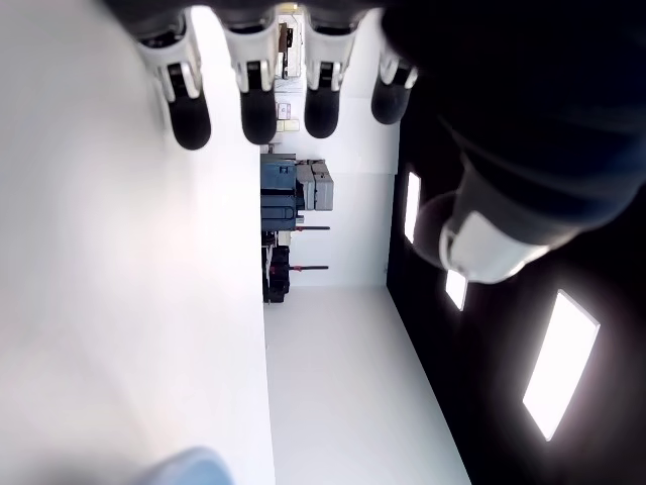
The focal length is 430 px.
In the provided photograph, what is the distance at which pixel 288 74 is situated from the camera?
5.771 meters

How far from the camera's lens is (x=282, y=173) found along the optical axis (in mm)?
4912

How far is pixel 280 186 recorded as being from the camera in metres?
4.952
